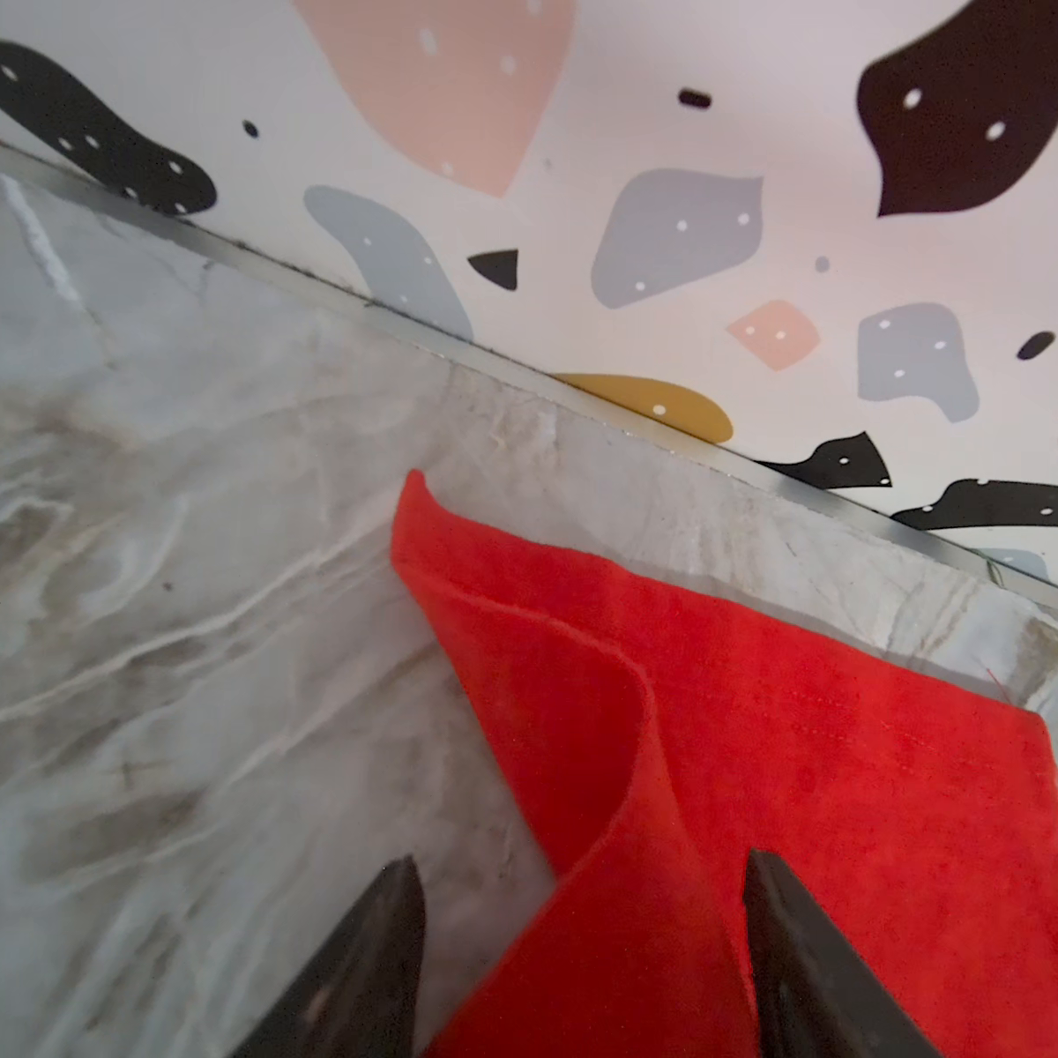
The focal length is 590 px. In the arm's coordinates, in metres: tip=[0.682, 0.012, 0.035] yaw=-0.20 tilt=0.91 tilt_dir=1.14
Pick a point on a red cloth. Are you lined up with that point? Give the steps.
Red cloth: at (695, 733)
Going straight down, the gripper lands at: (563, 891)
Gap right in the picture ≈ 0.028 m
Gap up in the picture ≈ 0.026 m
Picture right, in the arm's axes = (cos(yaw), sin(yaw)) = (cos(-0.20), sin(-0.20)) = (0.980, -0.199)
Picture up, in the arm's axes = (-sin(yaw), cos(yaw)) = (0.199, 0.980)
Move = gap right * picture right + gap up * picture up = 0.028 * (0.980, -0.199) + 0.026 * (0.199, 0.980) = (0.033, 0.020) m
Goal = tip + move = (0.682, 0.012) + (0.033, 0.020) = (0.715, 0.032) m
Length of the move = sqrt(0.033^2 + 0.020^2) = 0.039 m
Lined up (within 0.02 m)? 0.039 >= 0.02, so no
